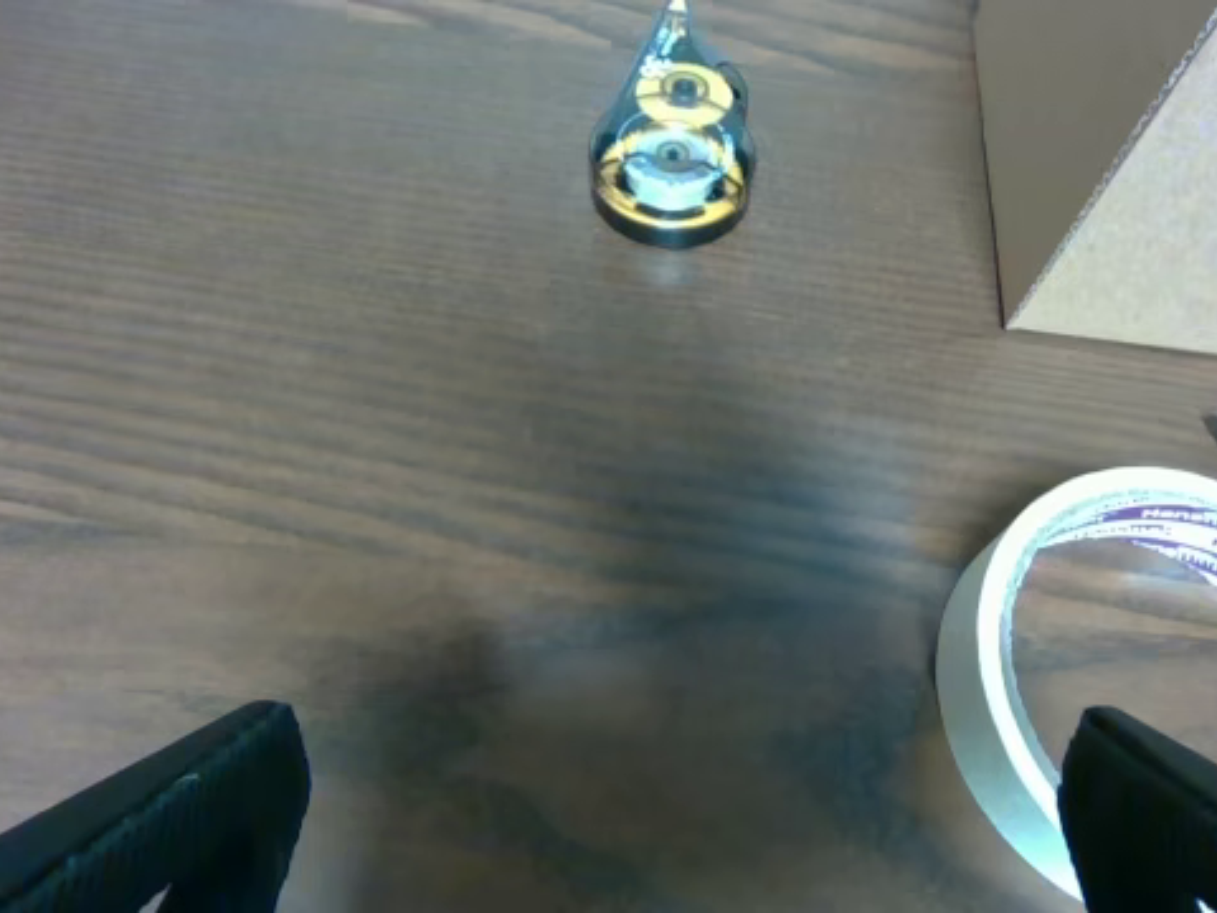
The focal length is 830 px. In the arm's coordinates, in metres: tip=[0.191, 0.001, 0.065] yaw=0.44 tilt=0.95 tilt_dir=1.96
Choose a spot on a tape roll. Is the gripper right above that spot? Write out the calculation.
Tape roll: pixel (1159, 508)
Spot straight below the gripper: (646, 811)
Offset right in the picture: about 0.113 m
Offset up in the picture: about 0.061 m
Picture right, in the arm's axes = (cos(yaw), sin(yaw)) = (cos(0.44), sin(0.44)) = (0.905, 0.426)
Picture up, in the arm's axes = (-sin(yaw), cos(yaw)) = (-0.426, 0.905)
Move = offset right * picture right + offset up * picture up = 0.113 * (0.905, 0.426) + 0.061 * (-0.426, 0.905) = (0.076, 0.103) m
New position = tip + move = (0.191, 0.001) + (0.076, 0.103) = (0.267, 0.104) m
Distance to move = sqrt(0.076^2 + 0.103^2) = 0.128 m
Lined up (within 0.02 m)? 0.128 >= 0.02, so no
